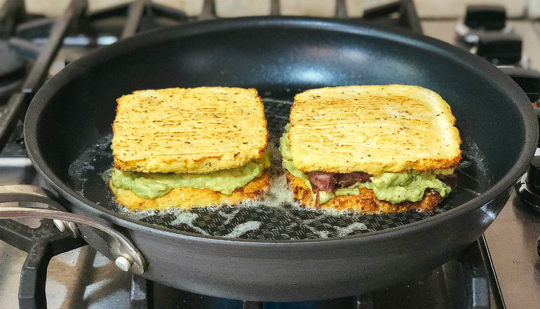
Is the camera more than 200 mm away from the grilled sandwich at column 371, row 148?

yes

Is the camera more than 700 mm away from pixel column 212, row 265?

no

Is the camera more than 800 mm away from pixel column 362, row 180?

no

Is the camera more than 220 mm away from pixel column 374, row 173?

yes

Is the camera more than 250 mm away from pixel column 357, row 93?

yes

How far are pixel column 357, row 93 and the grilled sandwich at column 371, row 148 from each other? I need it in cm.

7.0 cm

